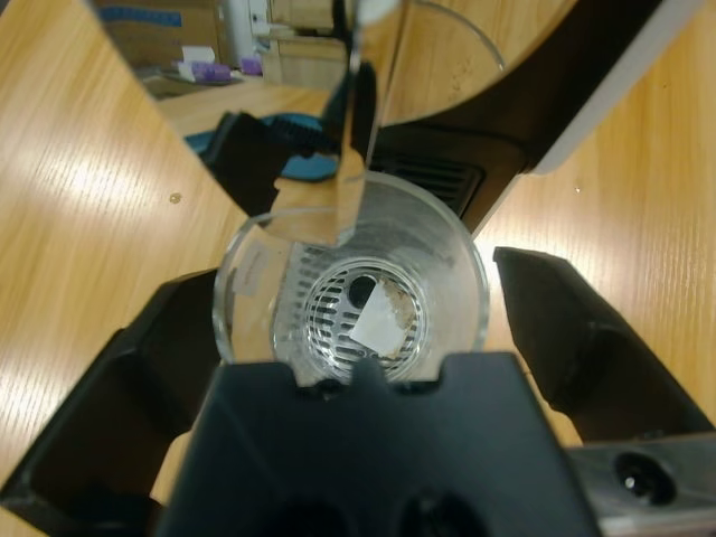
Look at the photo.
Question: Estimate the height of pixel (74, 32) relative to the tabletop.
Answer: 0.0 cm.

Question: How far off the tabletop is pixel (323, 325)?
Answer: 3.2 cm.

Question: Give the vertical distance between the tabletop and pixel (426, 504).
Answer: 14.9 cm.

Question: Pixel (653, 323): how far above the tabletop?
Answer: 0.0 cm.

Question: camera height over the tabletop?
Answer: 19.4 cm.

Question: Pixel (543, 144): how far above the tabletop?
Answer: 12.6 cm.

